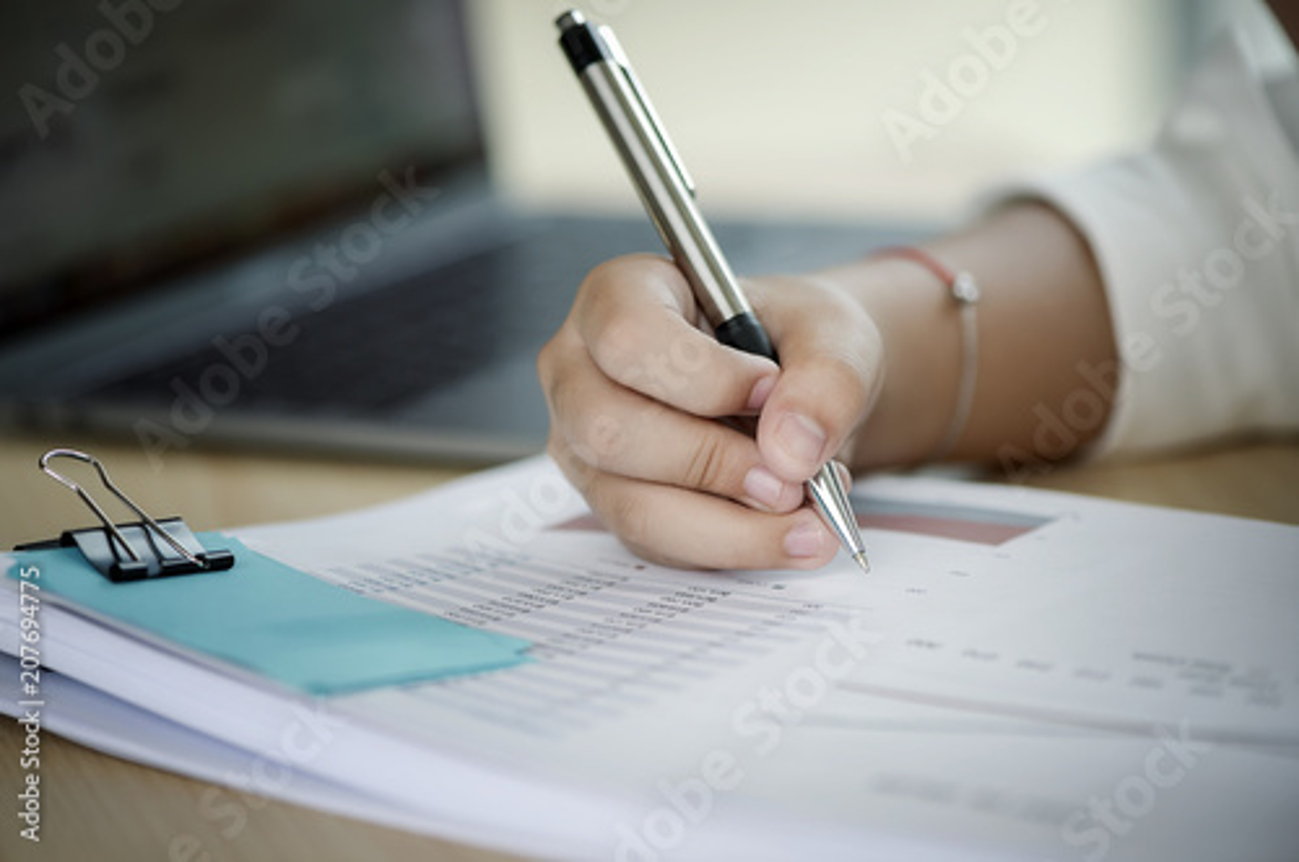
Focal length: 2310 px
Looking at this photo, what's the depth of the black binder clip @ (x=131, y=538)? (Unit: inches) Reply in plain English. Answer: The black binder clip @ (x=131, y=538) lies at roughly 18.4 inches from the camera.
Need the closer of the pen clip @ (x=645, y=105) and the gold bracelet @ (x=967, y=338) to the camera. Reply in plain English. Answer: Between the pen clip @ (x=645, y=105) and the gold bracelet @ (x=967, y=338), the one that comes first in depth is the pen clip.
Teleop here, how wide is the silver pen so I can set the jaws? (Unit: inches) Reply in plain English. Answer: The true width of the silver pen is 0.4 inches.
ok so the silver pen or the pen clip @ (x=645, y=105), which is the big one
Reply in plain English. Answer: When the silver pen is compared to the pen clip @ (x=645, y=105), the one with the greater longest dimension is the silver pen.
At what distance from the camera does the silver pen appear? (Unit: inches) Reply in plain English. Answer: Relative to the camera, the silver pen sits at a depth of 19.7 inches.
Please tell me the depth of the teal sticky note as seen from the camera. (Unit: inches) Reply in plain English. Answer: The distance from the camera to the teal sticky note comes out to 17.3 inches.
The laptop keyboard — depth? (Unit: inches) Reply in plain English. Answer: Along the camera's viewing axis, the laptop keyboard is 27.2 inches out.
